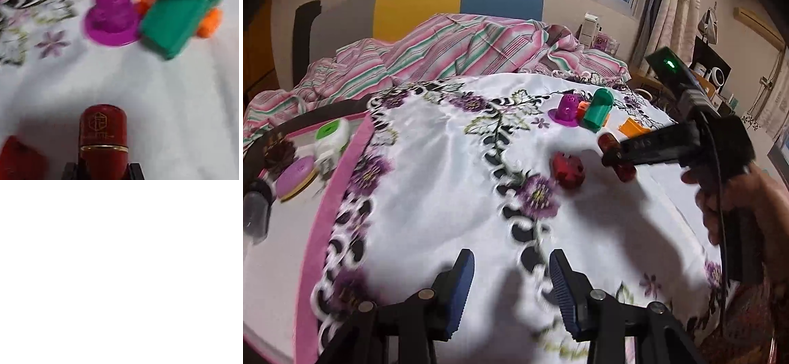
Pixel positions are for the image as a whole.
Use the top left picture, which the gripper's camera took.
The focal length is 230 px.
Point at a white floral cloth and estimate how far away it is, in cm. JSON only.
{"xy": [178, 110], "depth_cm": 14.9}
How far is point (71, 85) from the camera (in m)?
0.169
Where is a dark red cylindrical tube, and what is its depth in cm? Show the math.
Location: (102, 147)
Endpoints: (80, 174), (126, 175)
Span in pixels = sqrt((126 - 80)^2 + (175 - 174)^2) = 46 px
True span: about 2.2 cm
Distance = focal length * true span / span in pixels = 230 * 2.2 / 46 = 11.0 cm
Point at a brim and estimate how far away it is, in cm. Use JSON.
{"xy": [112, 38], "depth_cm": 18.1}
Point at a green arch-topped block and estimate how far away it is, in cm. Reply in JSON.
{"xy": [178, 12], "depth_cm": 14.1}
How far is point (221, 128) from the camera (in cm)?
13.9
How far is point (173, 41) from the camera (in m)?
0.151
